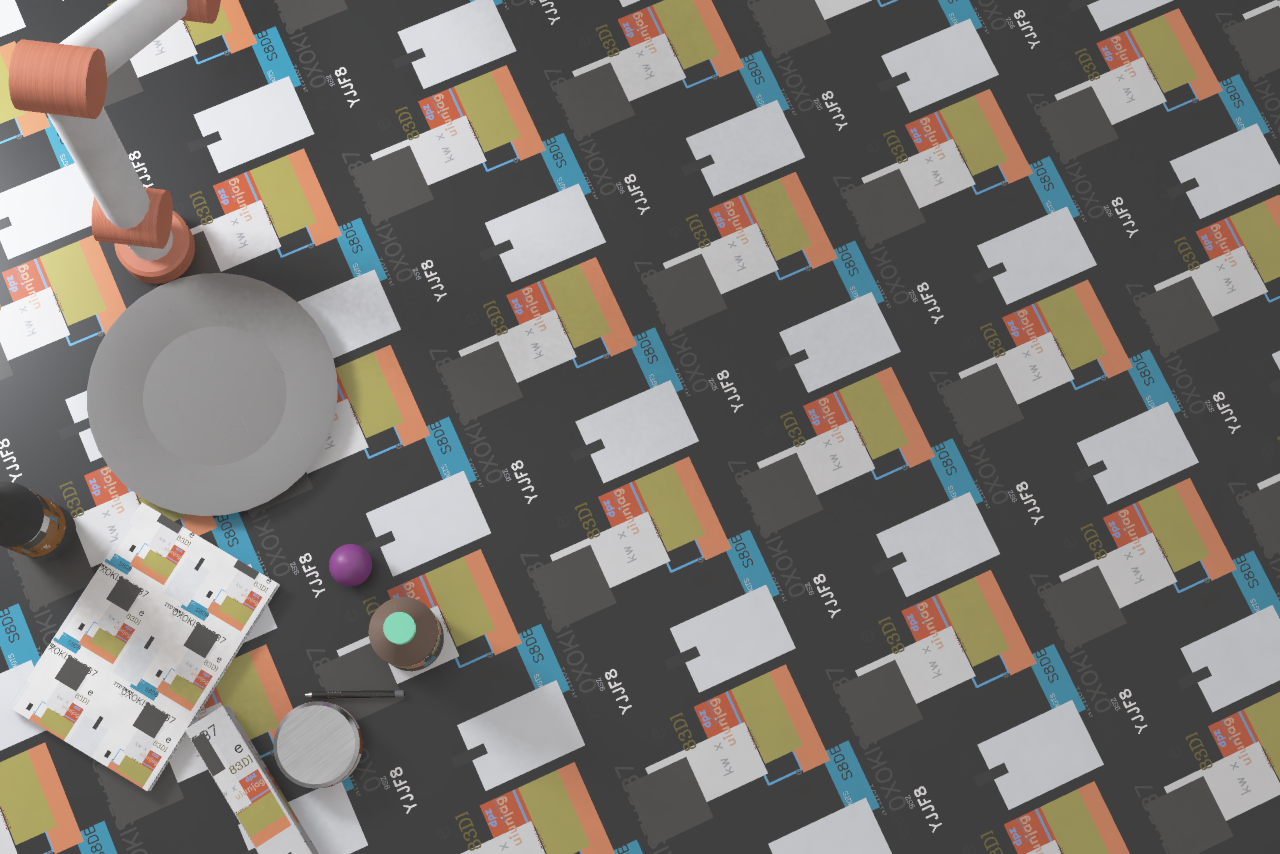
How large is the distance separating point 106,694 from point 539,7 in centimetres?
86.0

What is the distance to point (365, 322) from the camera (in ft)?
6.199

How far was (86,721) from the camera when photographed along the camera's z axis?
1786 mm

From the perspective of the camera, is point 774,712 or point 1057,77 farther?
point 1057,77

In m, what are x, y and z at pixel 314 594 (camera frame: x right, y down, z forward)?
(-0.333, 0.171, 1.833)

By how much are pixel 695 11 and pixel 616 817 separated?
2.859ft

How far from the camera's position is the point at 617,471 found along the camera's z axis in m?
1.869

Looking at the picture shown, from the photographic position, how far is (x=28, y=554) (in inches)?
69.67

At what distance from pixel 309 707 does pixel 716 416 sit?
1.680 feet

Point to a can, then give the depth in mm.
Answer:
[318,745], 1769 mm

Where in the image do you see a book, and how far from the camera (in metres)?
(144, 647), 1.802 metres

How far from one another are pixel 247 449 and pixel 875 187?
725mm

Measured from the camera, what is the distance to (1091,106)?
1968 millimetres

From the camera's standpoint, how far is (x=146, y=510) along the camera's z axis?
5.999 ft

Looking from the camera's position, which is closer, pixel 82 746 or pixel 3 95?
pixel 82 746

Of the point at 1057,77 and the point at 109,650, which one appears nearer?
the point at 109,650

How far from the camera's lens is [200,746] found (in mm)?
1760

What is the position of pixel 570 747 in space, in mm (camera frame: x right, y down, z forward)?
(-70, 325, 1813)

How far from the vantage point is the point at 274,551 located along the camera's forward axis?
1.839m
